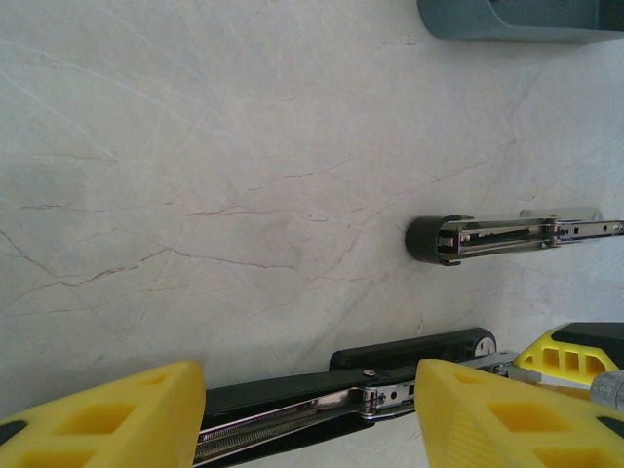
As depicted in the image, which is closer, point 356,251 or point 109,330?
point 109,330

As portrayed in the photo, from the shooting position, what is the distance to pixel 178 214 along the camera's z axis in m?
0.149

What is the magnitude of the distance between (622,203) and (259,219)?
461 millimetres

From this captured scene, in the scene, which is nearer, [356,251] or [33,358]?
[33,358]

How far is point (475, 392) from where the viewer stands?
0.233ft

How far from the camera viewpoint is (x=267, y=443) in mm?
149

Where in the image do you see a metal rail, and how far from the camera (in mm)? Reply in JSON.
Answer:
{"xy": [507, 233], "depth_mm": 245}

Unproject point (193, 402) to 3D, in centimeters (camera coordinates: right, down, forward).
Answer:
(-2.5, 3.7, 8.5)

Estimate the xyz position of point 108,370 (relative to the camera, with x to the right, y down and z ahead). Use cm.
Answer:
(-7.2, 4.9, 13.9)

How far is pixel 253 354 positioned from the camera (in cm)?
17.3

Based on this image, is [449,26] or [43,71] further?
[449,26]

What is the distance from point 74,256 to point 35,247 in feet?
0.038

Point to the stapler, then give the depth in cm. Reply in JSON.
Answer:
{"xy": [293, 404], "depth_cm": 15.7}

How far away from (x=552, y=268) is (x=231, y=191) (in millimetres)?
313

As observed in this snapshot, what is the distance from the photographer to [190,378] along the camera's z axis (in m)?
0.083

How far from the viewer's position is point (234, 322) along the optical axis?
166 millimetres

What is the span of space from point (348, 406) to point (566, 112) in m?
0.321

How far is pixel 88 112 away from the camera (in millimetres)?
129

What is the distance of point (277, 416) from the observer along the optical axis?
15.1cm
